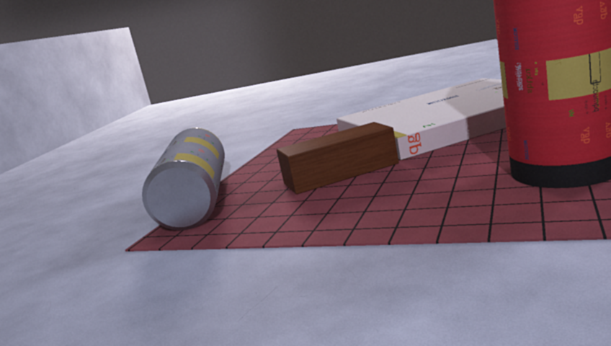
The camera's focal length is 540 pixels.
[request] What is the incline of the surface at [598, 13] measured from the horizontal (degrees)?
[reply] 90
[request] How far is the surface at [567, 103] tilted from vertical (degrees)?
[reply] 0
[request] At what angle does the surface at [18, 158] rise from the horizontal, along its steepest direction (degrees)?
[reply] 90
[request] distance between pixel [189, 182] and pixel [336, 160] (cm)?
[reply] 11.7
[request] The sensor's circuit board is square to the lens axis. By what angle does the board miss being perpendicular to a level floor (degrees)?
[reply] 16
